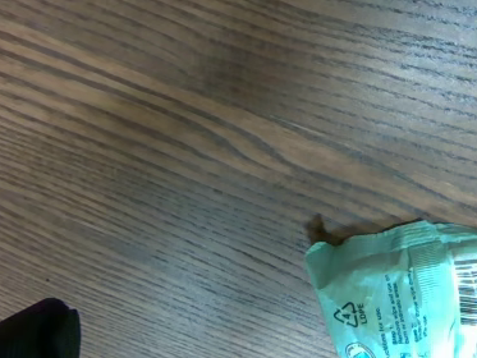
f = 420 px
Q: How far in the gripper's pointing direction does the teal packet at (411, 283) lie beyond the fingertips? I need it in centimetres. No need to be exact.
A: 4 cm.
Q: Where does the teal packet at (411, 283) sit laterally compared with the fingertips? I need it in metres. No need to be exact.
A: Right by 0.05 m.
